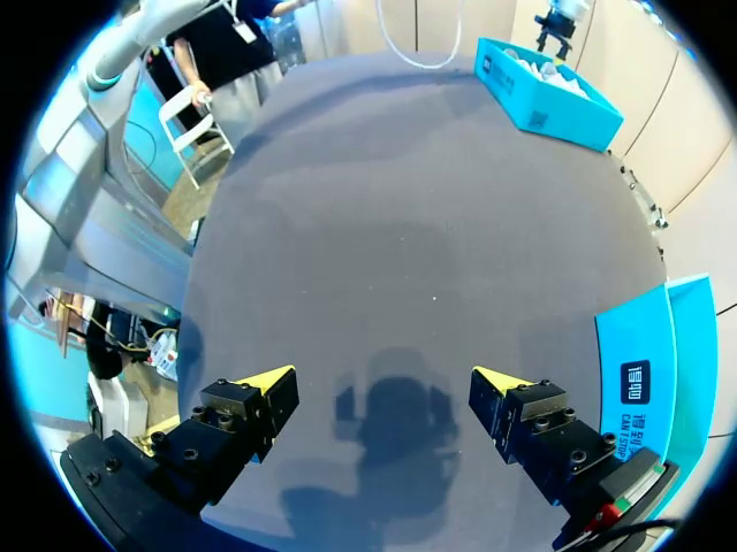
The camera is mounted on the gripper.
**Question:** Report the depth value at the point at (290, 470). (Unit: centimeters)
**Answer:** About 21.8 centimeters from the camera.

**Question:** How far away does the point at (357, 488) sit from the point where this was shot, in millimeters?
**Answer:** Estimated at 210 millimeters.

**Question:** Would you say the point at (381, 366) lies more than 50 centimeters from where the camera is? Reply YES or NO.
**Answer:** NO

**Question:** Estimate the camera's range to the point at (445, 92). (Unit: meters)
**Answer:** Its depth is about 0.451 meters.

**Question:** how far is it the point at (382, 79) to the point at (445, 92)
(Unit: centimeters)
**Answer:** Roughly 18.1 centimeters.

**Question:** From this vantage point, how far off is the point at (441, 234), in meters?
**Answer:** It's 0.312 meters away.

